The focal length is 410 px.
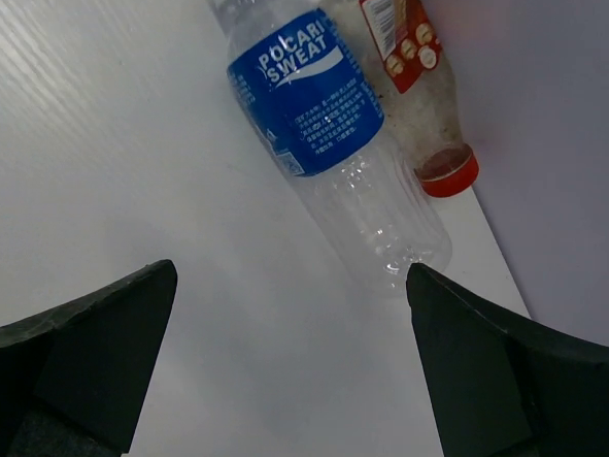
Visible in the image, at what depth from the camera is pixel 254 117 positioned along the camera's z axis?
201mm

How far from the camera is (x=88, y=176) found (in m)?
0.211

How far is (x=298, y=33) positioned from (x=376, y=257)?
0.164 m

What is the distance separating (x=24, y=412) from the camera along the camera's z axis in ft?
0.239

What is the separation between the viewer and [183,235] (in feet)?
0.774

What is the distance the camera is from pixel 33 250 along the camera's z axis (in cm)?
20.9

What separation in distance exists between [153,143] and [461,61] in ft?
0.608

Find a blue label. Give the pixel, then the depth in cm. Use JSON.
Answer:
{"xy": [315, 115], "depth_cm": 18.5}

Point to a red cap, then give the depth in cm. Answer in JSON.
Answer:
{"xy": [450, 178], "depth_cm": 25.4}

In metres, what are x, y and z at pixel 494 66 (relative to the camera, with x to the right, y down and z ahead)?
(0.106, -0.090, 0.222)

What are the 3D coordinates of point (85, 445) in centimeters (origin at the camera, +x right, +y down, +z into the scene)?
(-5.0, 4.9, 9.3)

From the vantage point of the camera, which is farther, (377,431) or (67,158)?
(377,431)

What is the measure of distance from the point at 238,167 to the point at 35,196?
0.106m

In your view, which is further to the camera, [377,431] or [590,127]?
[377,431]

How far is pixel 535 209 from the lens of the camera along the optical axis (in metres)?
0.270

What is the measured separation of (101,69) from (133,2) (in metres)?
0.038

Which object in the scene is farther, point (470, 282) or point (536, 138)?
point (470, 282)

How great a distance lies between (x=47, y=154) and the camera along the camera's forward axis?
201 millimetres

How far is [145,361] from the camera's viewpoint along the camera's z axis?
4.97 inches
